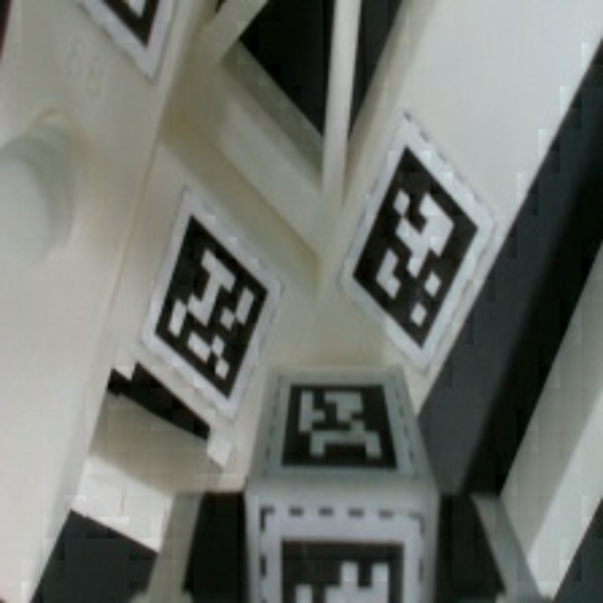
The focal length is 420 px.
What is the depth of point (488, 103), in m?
0.090
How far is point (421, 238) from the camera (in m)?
0.097
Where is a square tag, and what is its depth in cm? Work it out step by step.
Pixel: (421, 238)
Edge pixels: (363, 218), (473, 270)
Apparent size = sqrt((473 - 363)^2 + (270 - 218)^2) = 122 px
Physical size: about 2.6 cm
Distance from the camera = focal length * physical size / apparent size = 420 * 2.6 / 122 = 9.0 cm
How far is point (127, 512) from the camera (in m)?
0.200
